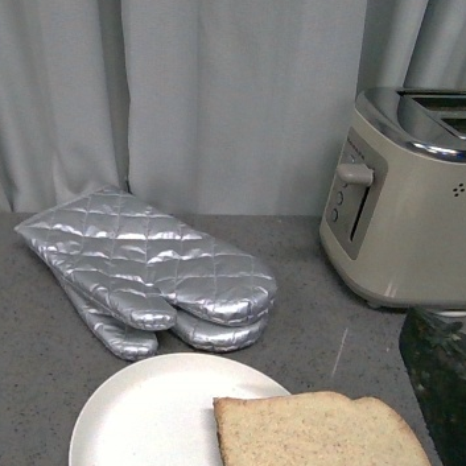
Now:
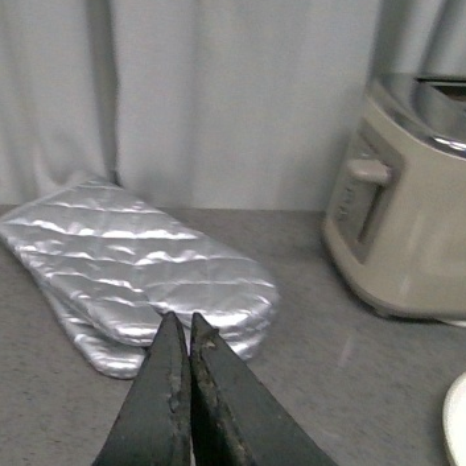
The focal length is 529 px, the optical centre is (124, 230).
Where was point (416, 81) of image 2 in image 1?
[397, 94]
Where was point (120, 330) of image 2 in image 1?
[135, 316]
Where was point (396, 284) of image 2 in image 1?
[385, 276]
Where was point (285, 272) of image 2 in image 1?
[284, 270]
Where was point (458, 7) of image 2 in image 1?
[437, 27]
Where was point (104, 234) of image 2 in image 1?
[118, 236]
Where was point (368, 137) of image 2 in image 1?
[356, 144]
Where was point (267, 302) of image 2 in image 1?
[266, 293]
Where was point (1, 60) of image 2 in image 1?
[24, 80]
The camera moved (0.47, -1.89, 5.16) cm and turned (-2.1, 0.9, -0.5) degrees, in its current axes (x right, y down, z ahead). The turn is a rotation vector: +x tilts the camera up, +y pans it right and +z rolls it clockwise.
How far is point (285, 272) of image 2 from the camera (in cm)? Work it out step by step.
Same point in image 1: (284, 270)
Lens distortion: small
With the camera's turn undone = (284, 270) rotated by (2.1, -0.9, 0.5) degrees = (274, 252)
Shift in y = 252 - 272 = -20 px
Pixels from centre = 252 - 230 = 22 px
Depth = (focal length * move down - pixels from centre * move ahead) / shift = (529 * (-1.89) - 22 * 5.16) / (-20) = (-999.81 - 113.52) / (-20) = -1113.33 / (-20) = 55.7 cm
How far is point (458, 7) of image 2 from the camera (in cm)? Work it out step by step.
Same point in image 1: (437, 27)
Lens distortion: small
With the camera's turn undone = (437, 27) rotated by (2.1, -0.9, 0.5) degrees = (432, 9)
Shift in x = 432 - 458 = -26 px
Pixels from centre = 432 - 124 = 308 px
Depth = (focal length * move right - pixels from centre * move ahead) / shift = (529 * 0.47 - 308 * 5.16) / (-26) = (248.63 - 1589.28) / (-26) = -1340.65 / (-26) = 51.6 cm
